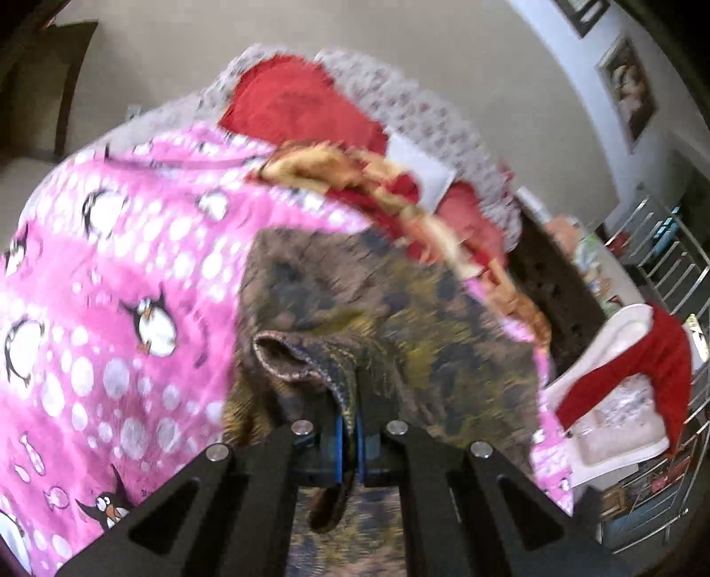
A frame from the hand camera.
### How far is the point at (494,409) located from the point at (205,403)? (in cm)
About 31.1 cm

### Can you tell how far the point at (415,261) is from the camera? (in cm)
About 33.8 cm

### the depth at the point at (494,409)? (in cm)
About 27.9 cm

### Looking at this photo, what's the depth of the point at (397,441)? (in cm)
About 6.8 cm

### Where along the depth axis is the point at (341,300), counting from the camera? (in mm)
About 222 mm

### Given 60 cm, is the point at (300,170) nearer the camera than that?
Yes

